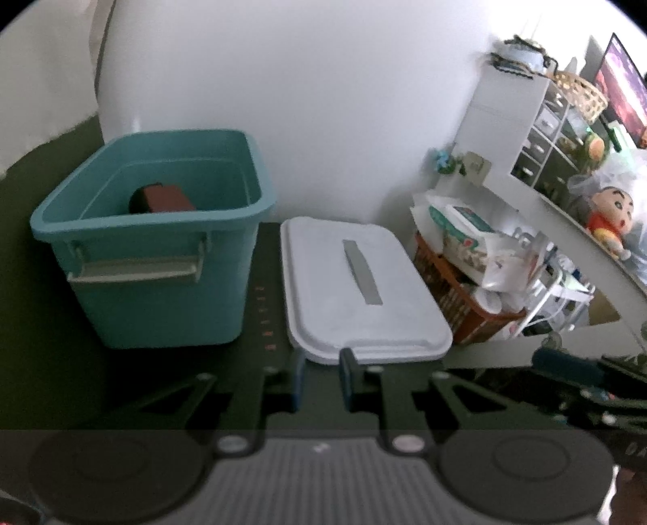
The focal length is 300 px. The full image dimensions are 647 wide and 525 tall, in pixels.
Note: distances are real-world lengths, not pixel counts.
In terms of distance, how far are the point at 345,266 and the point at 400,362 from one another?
0.147 metres

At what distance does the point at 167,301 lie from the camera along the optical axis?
0.212 m

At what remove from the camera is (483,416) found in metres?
0.064

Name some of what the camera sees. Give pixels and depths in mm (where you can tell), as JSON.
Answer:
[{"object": "white lid", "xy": [364, 291], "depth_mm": 357}, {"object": "teal bin", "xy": [162, 283]}, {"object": "plush doll", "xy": [609, 220]}]

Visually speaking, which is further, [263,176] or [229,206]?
[229,206]

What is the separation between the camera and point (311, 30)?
0.299 m

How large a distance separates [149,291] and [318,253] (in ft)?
0.804

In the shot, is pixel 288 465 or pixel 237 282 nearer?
pixel 288 465

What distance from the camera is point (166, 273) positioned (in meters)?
0.160

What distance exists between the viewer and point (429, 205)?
1.508 ft

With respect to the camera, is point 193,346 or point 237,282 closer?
point 237,282

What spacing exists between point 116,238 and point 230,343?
160mm

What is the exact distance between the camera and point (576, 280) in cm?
56.5

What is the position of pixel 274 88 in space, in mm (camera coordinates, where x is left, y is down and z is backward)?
(71, -281, -359)

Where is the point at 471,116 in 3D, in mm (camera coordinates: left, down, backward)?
(-269, -300, -429)

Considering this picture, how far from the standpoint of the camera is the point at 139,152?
328mm

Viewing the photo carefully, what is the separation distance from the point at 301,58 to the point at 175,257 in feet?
1.124

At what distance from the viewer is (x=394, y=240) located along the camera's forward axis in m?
0.484
